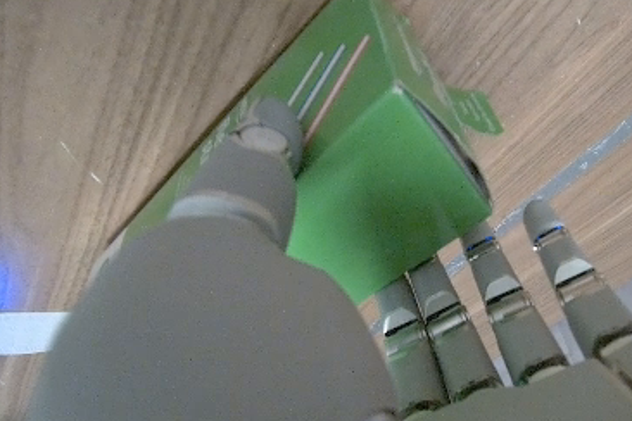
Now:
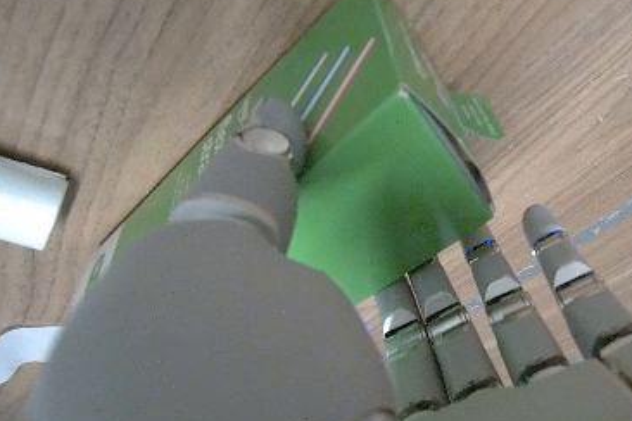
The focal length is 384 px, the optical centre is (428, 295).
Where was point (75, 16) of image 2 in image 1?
out of view
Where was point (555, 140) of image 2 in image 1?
[528, 52]
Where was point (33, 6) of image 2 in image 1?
out of view
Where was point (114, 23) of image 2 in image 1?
out of view
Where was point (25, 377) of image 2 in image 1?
out of view
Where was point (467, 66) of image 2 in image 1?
out of view
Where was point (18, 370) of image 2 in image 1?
out of view
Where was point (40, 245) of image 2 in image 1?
out of view
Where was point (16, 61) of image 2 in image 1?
out of view
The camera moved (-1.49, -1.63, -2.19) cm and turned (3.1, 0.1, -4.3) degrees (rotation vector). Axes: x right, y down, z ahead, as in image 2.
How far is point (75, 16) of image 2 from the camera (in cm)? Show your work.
Match in image 1: out of view, so can't triangulate
Estimated depth ≈ 13.4 cm
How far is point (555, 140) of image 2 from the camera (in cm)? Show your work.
Match in image 1: (528, 52)
Lens distortion: small, but non-square pixels can throw off triangulation
Estimated depth ≈ 22.3 cm
